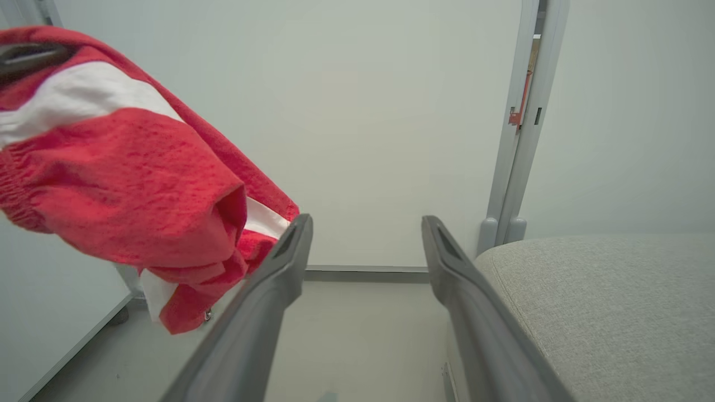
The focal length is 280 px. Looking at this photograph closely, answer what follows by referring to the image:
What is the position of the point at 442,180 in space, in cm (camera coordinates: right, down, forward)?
(18.8, -4.2, 61.0)

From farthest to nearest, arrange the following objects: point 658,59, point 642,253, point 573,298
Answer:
point 658,59 → point 642,253 → point 573,298

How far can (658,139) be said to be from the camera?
1.715 ft

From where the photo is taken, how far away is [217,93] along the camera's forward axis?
562mm

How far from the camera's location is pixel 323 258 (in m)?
0.730

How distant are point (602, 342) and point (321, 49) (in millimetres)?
576

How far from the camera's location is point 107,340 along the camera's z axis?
63.1 centimetres

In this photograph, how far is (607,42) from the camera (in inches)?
18.48

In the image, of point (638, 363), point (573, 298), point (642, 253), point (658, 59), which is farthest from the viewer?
point (658, 59)

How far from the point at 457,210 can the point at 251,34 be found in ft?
1.853

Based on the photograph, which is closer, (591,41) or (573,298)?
(573,298)

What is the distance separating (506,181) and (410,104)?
0.275 m

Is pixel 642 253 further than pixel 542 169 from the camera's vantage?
No

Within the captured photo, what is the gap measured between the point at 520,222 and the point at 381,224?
31.9 cm

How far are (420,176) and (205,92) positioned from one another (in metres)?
0.491

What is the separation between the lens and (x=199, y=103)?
575 millimetres

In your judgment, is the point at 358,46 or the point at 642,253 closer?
the point at 642,253

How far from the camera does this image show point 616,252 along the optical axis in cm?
33.5

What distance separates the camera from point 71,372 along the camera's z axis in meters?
0.558

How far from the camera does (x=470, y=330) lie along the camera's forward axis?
0.067 metres

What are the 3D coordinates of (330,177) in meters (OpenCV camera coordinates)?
(-0.063, -0.051, 0.629)

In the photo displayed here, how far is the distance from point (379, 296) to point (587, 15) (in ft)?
2.388

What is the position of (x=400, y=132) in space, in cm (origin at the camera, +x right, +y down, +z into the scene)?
(9.0, -14.1, 57.3)
